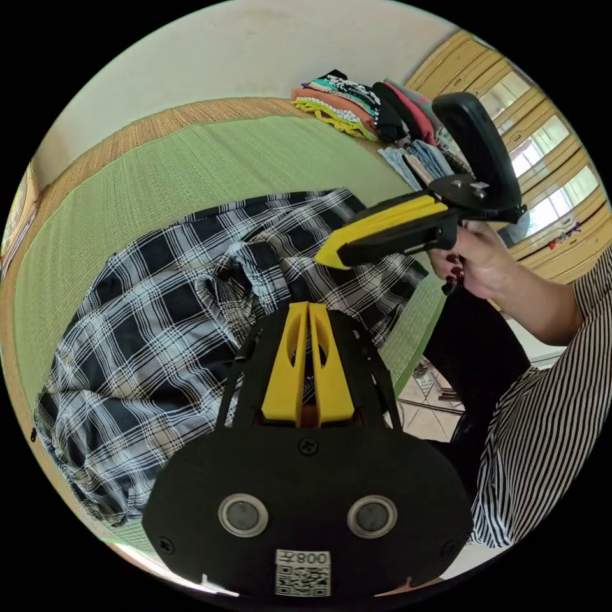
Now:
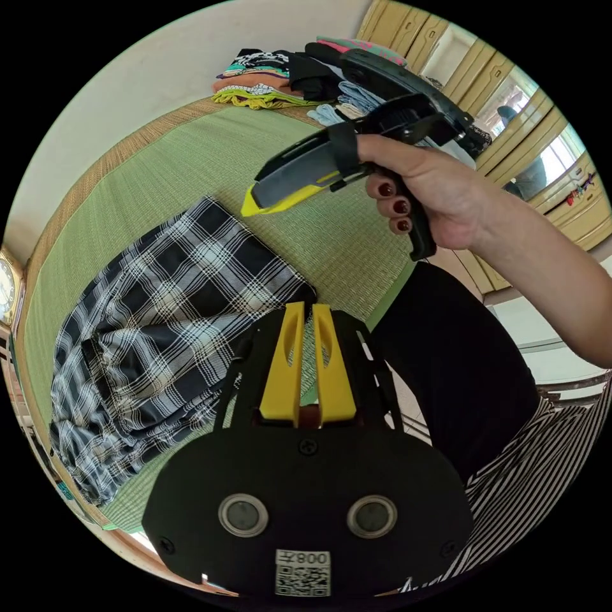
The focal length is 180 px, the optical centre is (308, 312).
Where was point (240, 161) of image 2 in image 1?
[358, 179]
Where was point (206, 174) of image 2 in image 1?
[337, 178]
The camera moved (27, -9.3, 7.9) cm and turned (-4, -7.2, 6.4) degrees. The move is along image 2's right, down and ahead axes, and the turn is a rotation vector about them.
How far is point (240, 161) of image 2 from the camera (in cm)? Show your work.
Match in image 1: (358, 179)
Lens distortion: too large to triangulate
Estimated depth ≈ 26.4 cm
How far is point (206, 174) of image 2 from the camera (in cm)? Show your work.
Match in image 1: (337, 178)
Lens distortion: too large to triangulate
Estimated depth ≈ 24.6 cm
